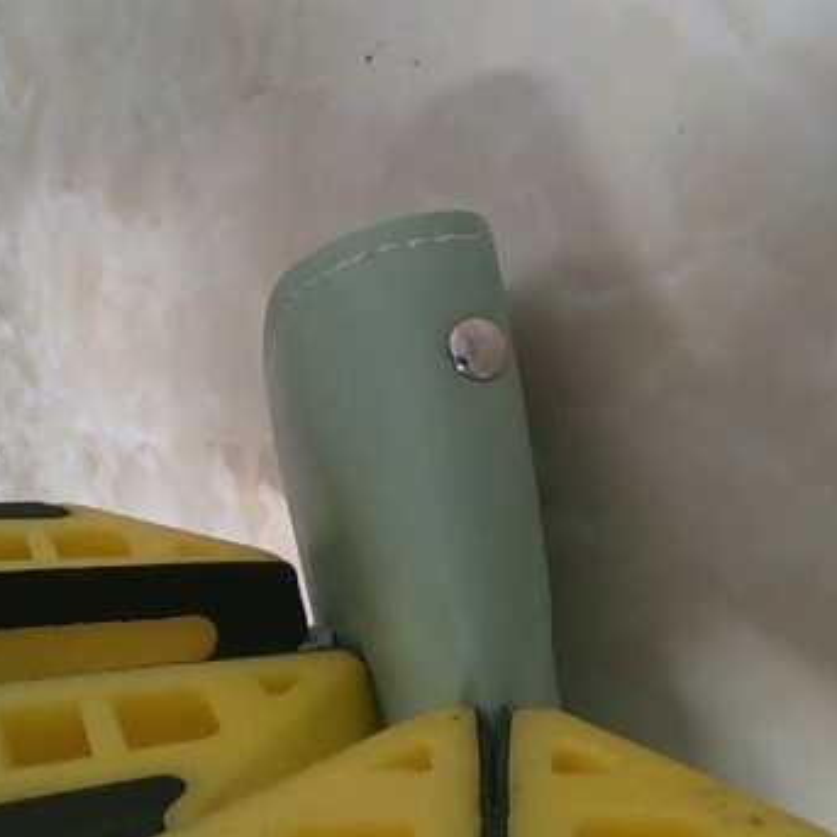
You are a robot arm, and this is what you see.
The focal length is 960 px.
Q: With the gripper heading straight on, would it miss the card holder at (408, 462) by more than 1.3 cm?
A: yes
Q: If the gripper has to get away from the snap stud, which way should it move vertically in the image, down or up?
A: down
